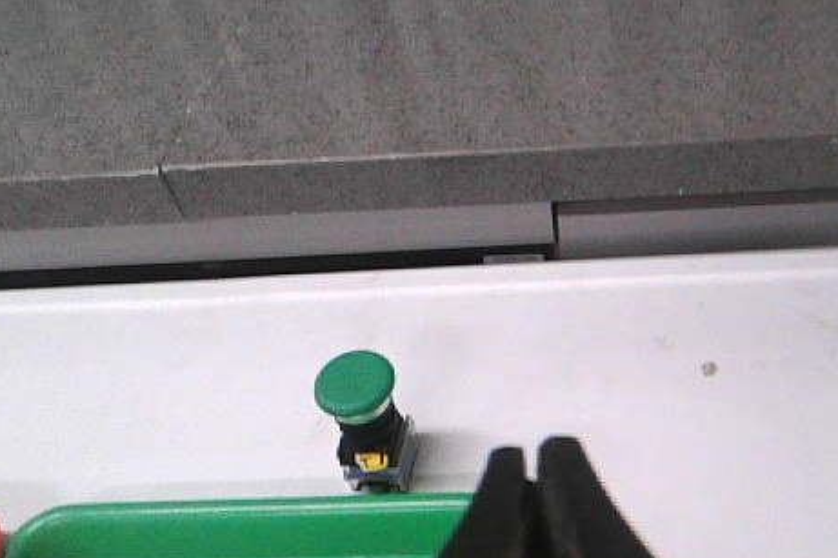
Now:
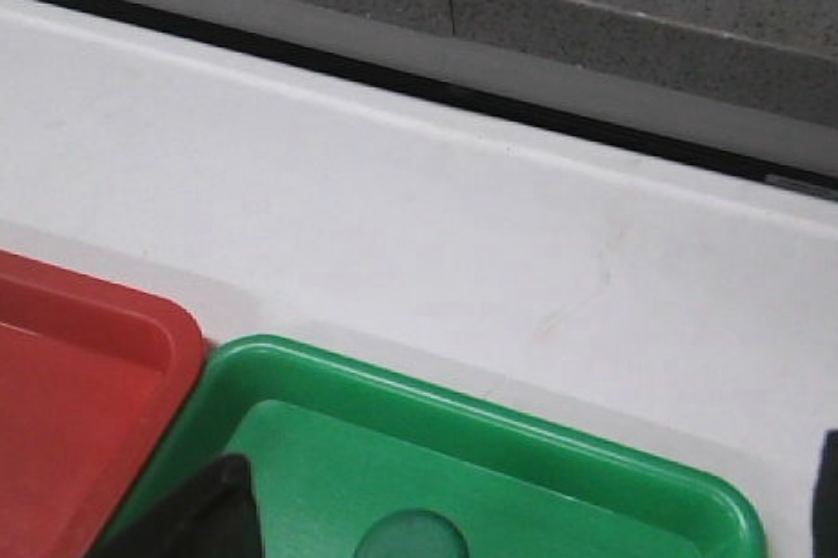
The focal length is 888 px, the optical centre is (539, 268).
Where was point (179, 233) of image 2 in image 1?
out of view
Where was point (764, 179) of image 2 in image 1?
[482, 261]
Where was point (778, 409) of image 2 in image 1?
[521, 431]
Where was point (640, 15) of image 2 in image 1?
[323, 159]
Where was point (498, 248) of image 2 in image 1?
[267, 380]
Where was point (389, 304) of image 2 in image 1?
[176, 454]
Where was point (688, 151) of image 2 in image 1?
[415, 259]
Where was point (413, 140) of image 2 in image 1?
[178, 317]
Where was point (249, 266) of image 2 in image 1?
[41, 462]
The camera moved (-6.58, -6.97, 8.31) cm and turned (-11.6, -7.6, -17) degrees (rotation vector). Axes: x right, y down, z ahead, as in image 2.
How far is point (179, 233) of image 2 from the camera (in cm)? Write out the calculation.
In image 1: out of view, so can't triangulate
Depth ≈ 46.4 cm
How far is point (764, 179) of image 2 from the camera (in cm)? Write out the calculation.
In image 1: (482, 261)
Lens distortion: small
Without the rotation = (482, 261) rotated by (11.6, 7.6, 17) degrees = (630, 82)
Parallax in x = 630 - 764 = -134 px
Pixels from centre = 630 - 539 = 91 px
Depth = (focal length × move right - pixels from centre × move ahead) / parallax = (888 × (-6.58) - 91 × 8.31) / (-134) = (-5843.04 - 756.21) / (-134) = -6599.25 / (-134) = 49.2 cm
